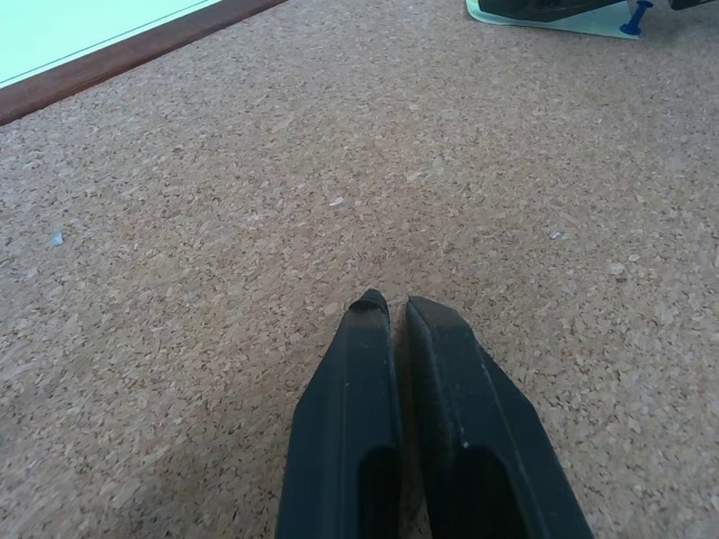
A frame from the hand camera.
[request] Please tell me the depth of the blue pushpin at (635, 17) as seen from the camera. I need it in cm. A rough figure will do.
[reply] ~18 cm
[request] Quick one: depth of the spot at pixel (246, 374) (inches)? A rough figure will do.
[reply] ~4 in
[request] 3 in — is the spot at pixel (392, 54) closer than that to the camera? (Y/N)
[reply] N
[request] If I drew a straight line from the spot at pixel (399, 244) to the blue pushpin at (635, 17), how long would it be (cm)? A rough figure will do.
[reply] ~16 cm
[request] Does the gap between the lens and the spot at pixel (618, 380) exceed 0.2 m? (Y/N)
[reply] N
